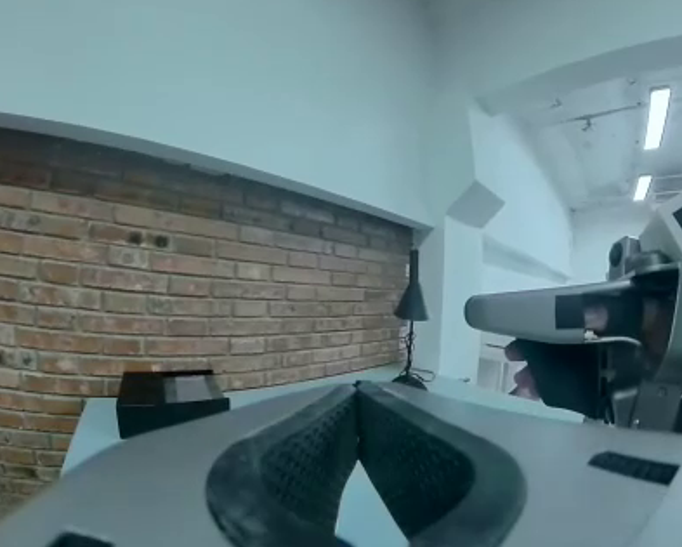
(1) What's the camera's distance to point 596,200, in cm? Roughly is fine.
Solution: 371 cm
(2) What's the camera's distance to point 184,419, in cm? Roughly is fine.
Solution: 50 cm
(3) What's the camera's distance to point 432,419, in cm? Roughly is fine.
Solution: 7 cm
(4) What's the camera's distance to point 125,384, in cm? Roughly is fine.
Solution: 51 cm
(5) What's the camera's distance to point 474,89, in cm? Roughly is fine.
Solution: 110 cm
